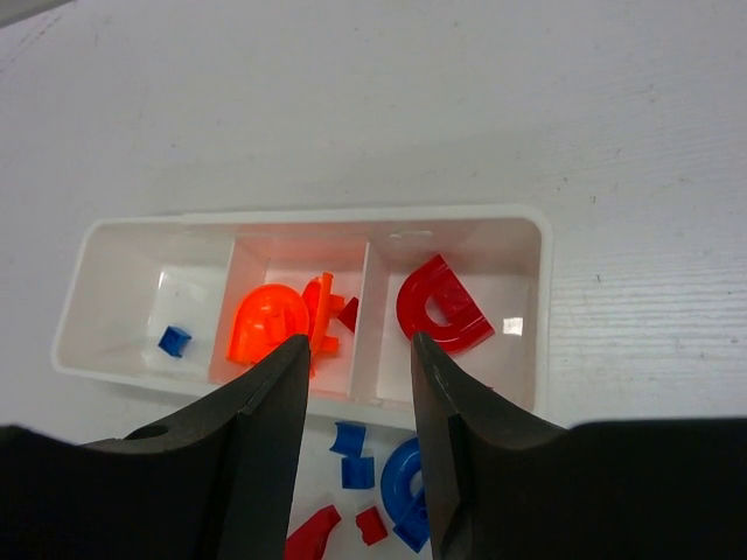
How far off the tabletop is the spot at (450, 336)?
Relative to the tabletop, the height of the spot at (450, 336) is 1.7 centimeters.

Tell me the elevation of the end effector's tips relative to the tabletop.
The fingertips are 11.5 centimeters off the tabletop.

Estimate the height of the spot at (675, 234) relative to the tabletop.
The spot at (675, 234) is 0.0 centimeters above the tabletop.

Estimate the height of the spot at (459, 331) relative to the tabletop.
The spot at (459, 331) is 1.6 centimeters above the tabletop.

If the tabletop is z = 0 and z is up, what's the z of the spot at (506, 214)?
Relative to the tabletop, the height of the spot at (506, 214) is 6.3 centimeters.

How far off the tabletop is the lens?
The camera is 25.2 centimeters above the tabletop.

